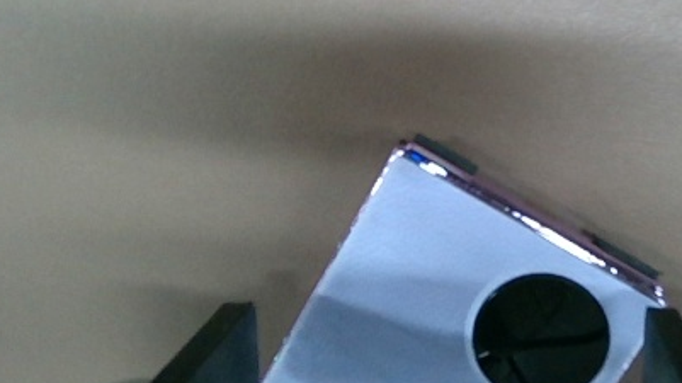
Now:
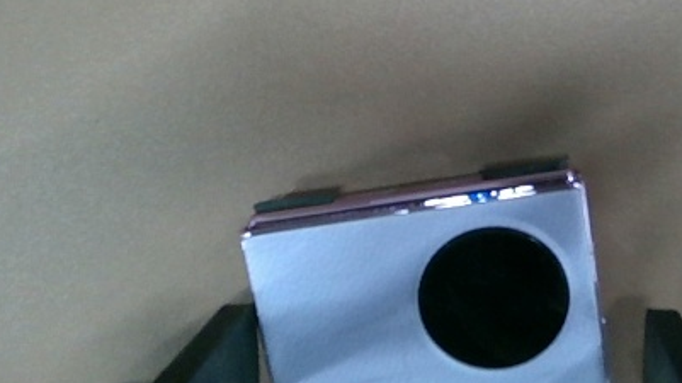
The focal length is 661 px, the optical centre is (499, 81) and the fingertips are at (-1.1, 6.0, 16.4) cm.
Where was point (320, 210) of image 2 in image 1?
[465, 176]
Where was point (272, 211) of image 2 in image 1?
[427, 149]
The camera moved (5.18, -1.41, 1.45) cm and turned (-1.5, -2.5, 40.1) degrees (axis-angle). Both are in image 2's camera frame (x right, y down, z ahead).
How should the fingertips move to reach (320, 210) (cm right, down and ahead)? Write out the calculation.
Same point in image 1: (465, 176)
Lens distortion: small
With the camera's turn undone = (465, 176) rotated by (1.5, 2.5, -40.1) degrees = (555, 150)
Parallax in x = 555 - 320 = 235 px
Pixels from centre = 555 - 499 = 56 px
Depth = (focal length × move right - pixels from centre × move ahead) / parallax = (661 × 5.18 - 56 × 1.45) / 235 = (3423.98 - 81.2) / 235 = 3342.78 / 235 = 14.2 cm
Right of the camera = (x - centre x) × depth / focal length = (320 - 499) × 14.2 / 661 = -3.8 cm
Down from the camera = (y - centre y) × depth / focal length = (210 - 81) × 14.2 / 661 = 2.8 cm
Offset = (right, down, depth) - fingertips = (-3.8, 2.8, 14.2) - (-1.1, 6.0, 16.4) = (-2.7, -3.2, -2.2) cm
Between the fingers? no
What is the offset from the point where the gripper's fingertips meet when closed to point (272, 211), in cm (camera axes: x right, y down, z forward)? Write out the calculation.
Same point in image 1: (427, 149)
Lens distortion: small
With the camera's turn undone = (427, 149) rotated by (1.5, 2.5, -40.1) degrees = (508, 153)
Parallax in x = 508 - 272 = 236 px
Pixels from centre = 508 - 499 = 9 px
Depth = (focal length × move right - pixels from centre × move ahead) / parallax = (661 × 5.18 - 9 × 1.45) / 236 = (3423.98 - 13.05) / 236 = 3410.93 / 236 = 14.5 cm
Right of the camera = (x - centre x) × depth / focal length = (272 - 499) × 14.5 / 661 = -5.0 cm
Down from the camera = (y - centre y) × depth / focal length = (211 - 81) × 14.5 / 661 = 2.9 cm
Offset = (right, down, depth) - fingertips = (-5.0, 2.9, 14.5) - (-1.1, 6.0, 16.4) = (-3.9, -3.1, -1.9) cm
Between the fingers? no
